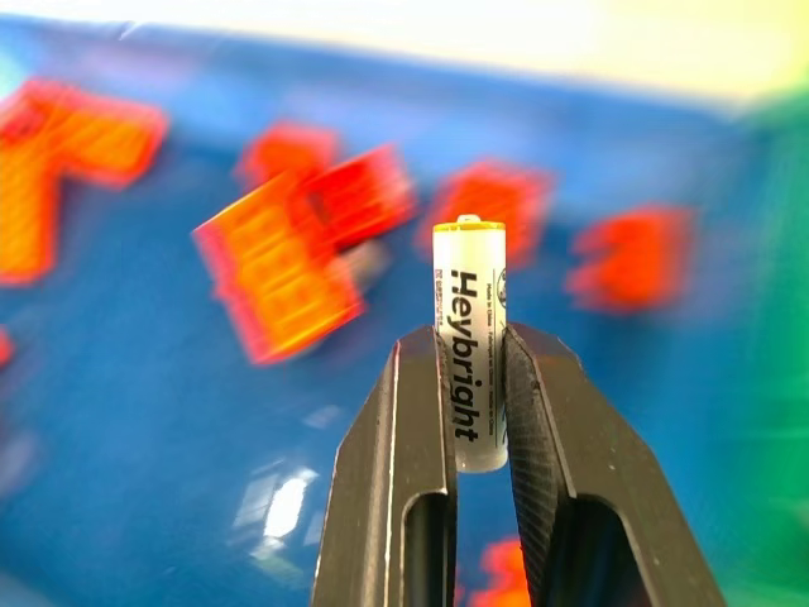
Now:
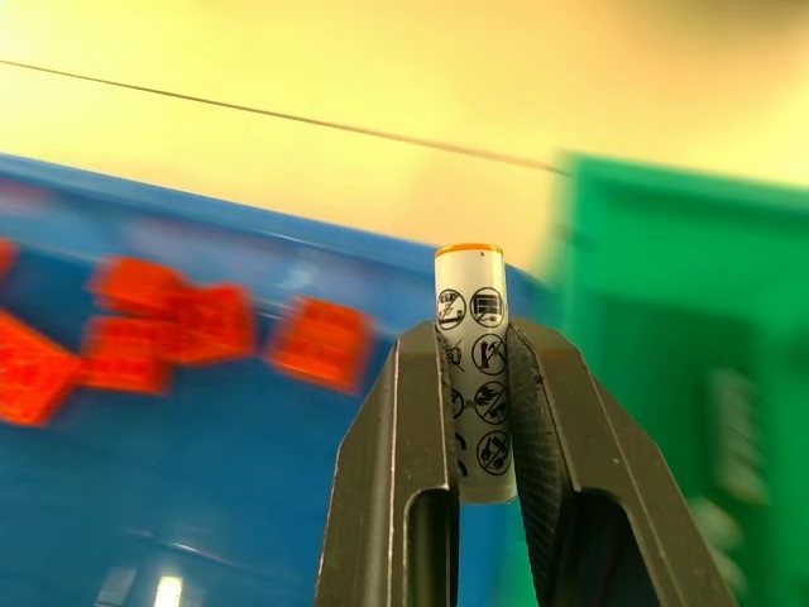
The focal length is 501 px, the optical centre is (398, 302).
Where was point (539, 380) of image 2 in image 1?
on the gripper
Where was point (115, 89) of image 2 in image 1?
out of view
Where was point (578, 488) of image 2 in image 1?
on the gripper
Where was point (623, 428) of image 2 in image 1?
on the gripper
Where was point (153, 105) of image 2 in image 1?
out of view
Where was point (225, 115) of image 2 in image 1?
out of view
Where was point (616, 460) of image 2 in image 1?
on the gripper
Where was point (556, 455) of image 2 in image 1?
on the gripper
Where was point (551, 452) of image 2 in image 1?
on the gripper
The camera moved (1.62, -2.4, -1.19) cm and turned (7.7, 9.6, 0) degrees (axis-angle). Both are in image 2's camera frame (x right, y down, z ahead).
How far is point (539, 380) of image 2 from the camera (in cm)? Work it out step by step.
Match in image 1: it moves with the camera, so can't triangulate
Depth ≈ 7.0 cm
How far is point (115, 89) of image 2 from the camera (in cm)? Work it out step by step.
Match in image 1: out of view, so can't triangulate
Depth ≈ 29.7 cm
